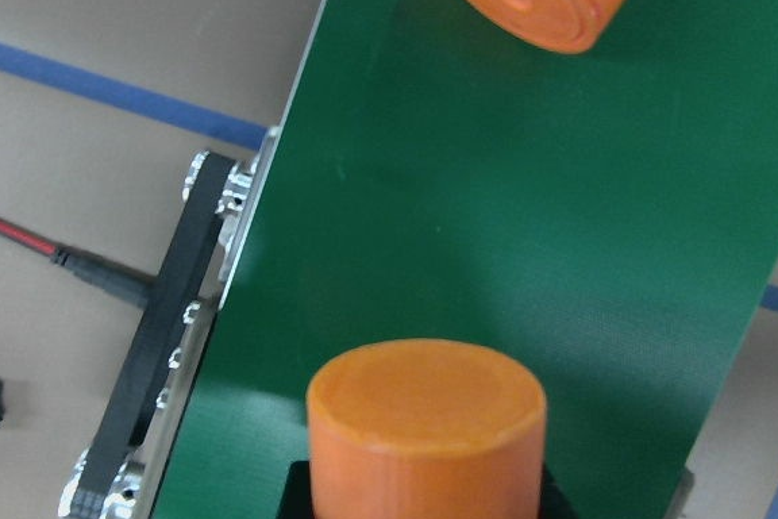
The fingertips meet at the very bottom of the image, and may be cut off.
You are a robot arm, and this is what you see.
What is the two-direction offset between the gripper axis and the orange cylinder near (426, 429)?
Right 0mm; up 28mm
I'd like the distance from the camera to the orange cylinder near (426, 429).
Approx. 130mm
